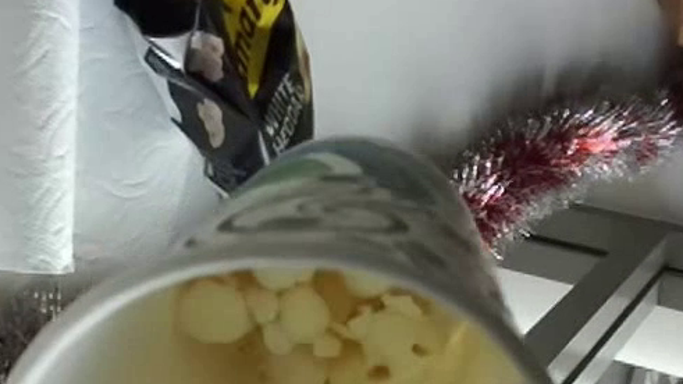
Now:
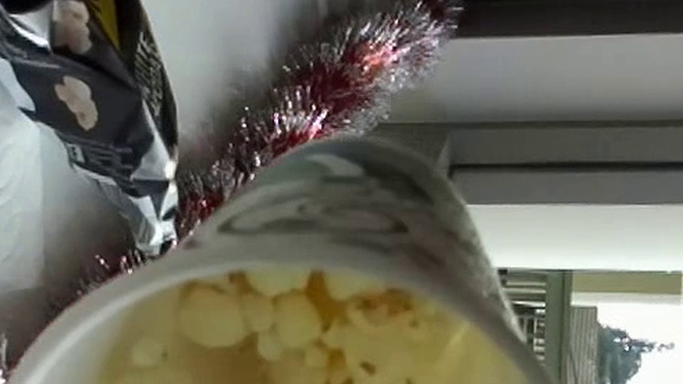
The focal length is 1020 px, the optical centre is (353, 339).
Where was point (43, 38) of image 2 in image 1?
[178, 61]
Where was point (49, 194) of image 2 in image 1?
[186, 196]
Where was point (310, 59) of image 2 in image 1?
[513, 131]
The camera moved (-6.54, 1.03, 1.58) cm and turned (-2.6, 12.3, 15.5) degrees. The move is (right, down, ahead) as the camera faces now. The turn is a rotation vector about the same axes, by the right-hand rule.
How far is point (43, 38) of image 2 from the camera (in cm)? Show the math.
In image 1: (178, 61)
Lens distortion: small
Without the rotation = (178, 61) rotated by (2.6, -12.3, -15.5) degrees = (-144, 82)
Parallax in x = -144 - 43 = -187 px
Pixels from centre = -144 - 353 = -497 px
Depth = (focal length * move right - pixels from centre * move ahead) / parallax = (1020 * (-6.54) - (-497) * 1.58) / (-187) = (-6670.8 - (-785.26)) / (-187) = -5885.54 / (-187) = 31.5 cm
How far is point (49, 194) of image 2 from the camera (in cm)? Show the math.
In image 1: (186, 196)
Lens distortion: small
Without the rotation = (186, 196) rotated by (2.6, -12.3, -15.5) degrees = (-92, 222)
Parallax in x = -92 - 49 = -141 px
Pixels from centre = -92 - 353 = -445 px
Depth = (focal length * move right - pixels from centre * move ahead) / parallax = (1020 * (-6.54) - (-445) * 1.58) / (-141) = (-6670.8 - (-703.1)) / (-141) = -5967.7 / (-141) = 42.3 cm
